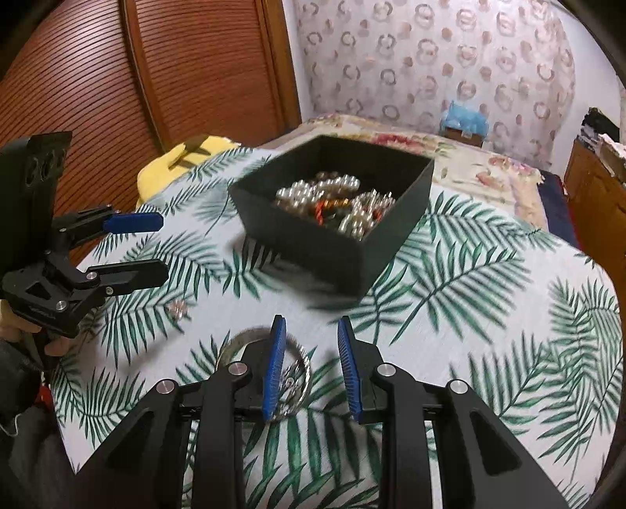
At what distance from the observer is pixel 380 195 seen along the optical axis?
0.693 feet

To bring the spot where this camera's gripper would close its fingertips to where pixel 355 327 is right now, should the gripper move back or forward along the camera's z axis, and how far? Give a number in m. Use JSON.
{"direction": "forward", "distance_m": 0.020}

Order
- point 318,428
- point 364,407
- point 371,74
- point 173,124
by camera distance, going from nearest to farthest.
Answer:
point 364,407
point 318,428
point 173,124
point 371,74

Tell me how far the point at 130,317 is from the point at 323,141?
26.7cm

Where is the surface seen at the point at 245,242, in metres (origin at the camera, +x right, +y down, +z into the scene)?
(-0.062, -0.020, 0.220)

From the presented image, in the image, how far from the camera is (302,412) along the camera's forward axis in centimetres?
11.8

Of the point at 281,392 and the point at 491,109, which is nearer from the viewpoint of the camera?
the point at 281,392

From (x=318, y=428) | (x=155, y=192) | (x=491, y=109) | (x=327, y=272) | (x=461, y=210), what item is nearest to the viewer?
(x=318, y=428)

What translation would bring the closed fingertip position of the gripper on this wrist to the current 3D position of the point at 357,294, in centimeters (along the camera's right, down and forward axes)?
(2.9, -1.7, 2.8)

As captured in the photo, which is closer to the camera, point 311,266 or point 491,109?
point 311,266

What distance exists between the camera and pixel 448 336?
133 mm

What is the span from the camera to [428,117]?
4.911 feet

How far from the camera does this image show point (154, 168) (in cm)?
53.7

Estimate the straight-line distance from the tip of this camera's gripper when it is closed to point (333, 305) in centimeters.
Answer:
3.7

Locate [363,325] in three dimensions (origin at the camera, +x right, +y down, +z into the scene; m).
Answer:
(0.033, 0.040, 0.149)

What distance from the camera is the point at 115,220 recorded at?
0.160 meters

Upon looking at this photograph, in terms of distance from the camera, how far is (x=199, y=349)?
0.152m

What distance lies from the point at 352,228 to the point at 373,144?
0.090m

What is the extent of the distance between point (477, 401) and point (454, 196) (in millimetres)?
225

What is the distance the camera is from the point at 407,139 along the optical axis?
100.9cm

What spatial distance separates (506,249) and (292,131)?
1.249 metres

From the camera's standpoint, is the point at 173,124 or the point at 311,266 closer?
the point at 311,266

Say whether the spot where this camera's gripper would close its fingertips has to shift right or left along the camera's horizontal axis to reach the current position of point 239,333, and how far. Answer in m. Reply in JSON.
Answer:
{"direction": "left", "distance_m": 0.049}

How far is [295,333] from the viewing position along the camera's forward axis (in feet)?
0.503

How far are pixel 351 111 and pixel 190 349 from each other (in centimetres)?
222.2

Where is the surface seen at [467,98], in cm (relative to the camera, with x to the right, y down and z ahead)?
(117.3, -124.9, 119.9)

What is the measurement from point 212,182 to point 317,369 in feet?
1.013
